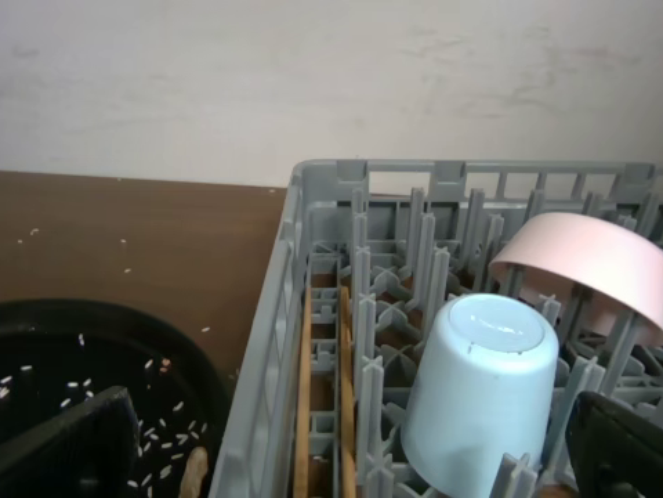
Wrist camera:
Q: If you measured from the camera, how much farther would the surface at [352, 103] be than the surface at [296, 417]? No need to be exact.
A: 30 centimetres
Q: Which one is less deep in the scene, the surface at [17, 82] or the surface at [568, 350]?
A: the surface at [568, 350]
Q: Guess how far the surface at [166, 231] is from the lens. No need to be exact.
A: 54 centimetres
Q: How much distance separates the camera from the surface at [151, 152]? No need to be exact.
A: 67 centimetres
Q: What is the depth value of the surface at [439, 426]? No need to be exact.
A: 22 centimetres
